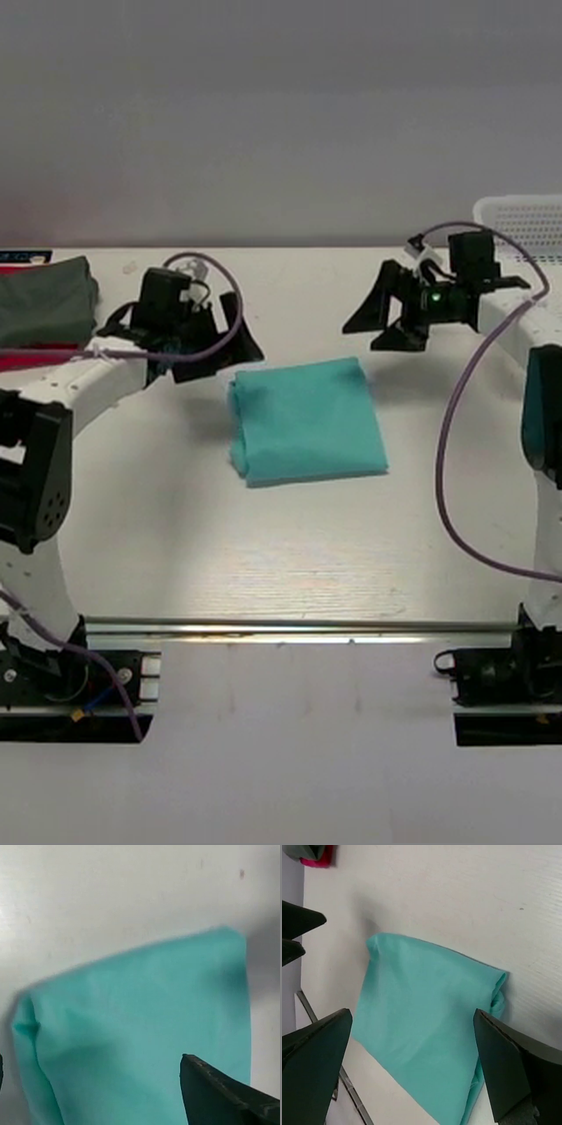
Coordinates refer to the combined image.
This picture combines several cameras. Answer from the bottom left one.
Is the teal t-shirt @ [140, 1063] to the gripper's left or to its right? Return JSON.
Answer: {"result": "right"}
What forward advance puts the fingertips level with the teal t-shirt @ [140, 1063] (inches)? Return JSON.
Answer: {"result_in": 2.0}
